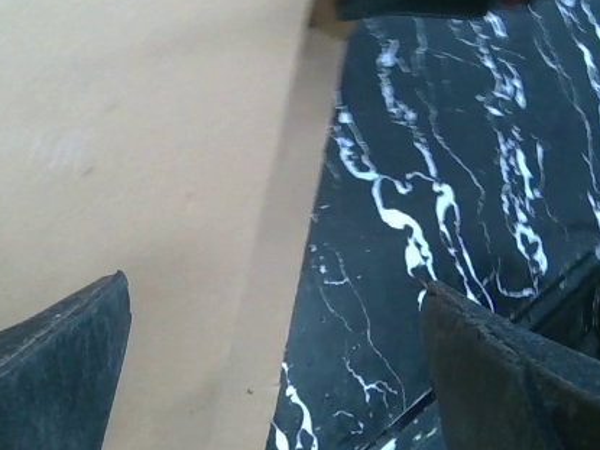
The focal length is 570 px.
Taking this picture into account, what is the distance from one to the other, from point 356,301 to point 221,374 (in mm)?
131

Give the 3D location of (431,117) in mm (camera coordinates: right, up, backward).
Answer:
(88, 72, -384)

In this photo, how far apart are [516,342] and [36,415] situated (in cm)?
8.3

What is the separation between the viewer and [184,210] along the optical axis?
22.1 centimetres

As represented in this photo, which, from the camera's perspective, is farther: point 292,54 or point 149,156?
point 292,54

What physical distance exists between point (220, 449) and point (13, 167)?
0.17 m

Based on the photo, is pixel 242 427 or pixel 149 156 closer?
pixel 149 156

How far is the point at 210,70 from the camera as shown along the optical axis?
23.3cm

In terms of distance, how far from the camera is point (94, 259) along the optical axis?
0.659 feet

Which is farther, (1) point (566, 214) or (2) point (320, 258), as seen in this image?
(1) point (566, 214)

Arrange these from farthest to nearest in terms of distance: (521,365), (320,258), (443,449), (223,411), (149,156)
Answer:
(443,449) > (320,258) > (223,411) > (149,156) > (521,365)

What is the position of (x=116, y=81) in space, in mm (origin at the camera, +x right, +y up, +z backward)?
(-70, 54, -212)

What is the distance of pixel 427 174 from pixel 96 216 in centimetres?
23.6

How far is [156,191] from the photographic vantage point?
21.6 cm

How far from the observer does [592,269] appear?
45.8cm

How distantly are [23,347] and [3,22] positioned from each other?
14.7 centimetres

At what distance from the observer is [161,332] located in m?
0.21

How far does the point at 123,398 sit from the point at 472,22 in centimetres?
35.4

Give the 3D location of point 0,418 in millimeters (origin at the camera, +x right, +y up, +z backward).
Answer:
(-44, -28, -81)

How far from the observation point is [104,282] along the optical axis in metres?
0.14

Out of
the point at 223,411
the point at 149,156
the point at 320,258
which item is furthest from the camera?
the point at 320,258

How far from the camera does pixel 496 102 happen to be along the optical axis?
421 millimetres

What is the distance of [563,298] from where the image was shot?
17.17 inches
